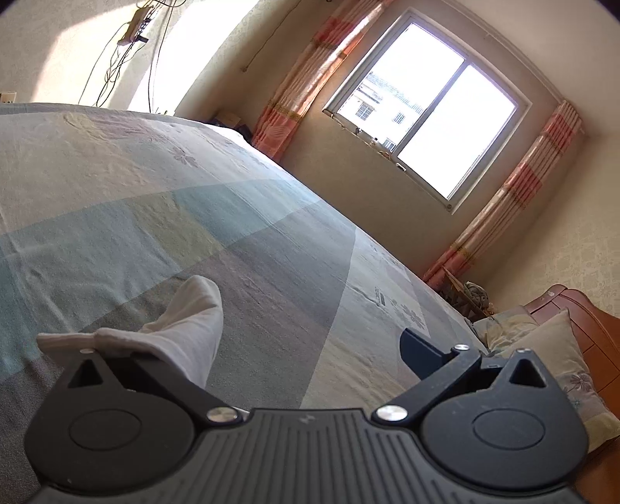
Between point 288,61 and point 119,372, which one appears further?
point 288,61

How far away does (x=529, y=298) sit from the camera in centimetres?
158.9

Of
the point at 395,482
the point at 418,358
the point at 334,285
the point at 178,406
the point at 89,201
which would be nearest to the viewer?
the point at 395,482

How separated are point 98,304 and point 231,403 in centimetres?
18.1

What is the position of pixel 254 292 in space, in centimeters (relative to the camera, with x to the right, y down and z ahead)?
(-8.5, 4.9, 45.8)

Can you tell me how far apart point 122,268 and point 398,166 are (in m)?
2.295

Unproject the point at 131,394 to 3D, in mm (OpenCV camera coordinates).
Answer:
(-47, 35, 61)

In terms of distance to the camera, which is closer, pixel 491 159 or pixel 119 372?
pixel 119 372

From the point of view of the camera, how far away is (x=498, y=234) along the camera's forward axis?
2.025 meters

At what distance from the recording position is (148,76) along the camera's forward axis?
1.216 m

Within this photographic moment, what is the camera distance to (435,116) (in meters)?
2.106

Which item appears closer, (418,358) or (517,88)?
(418,358)

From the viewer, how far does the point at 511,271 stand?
1.996 meters

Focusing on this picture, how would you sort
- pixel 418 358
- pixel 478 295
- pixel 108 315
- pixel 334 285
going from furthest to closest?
pixel 478 295 > pixel 334 285 > pixel 108 315 > pixel 418 358

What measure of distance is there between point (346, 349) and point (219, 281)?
0.248 m

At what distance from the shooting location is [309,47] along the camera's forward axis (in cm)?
192.6

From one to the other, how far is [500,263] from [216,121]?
108.21 inches

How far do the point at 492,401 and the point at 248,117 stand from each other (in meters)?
2.630

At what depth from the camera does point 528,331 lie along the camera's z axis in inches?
44.27

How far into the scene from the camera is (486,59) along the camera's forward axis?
5.601 feet

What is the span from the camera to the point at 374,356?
1.729ft

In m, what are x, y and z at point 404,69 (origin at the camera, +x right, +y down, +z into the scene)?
(0.858, -1.691, 2.031)

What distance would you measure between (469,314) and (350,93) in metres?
2.002
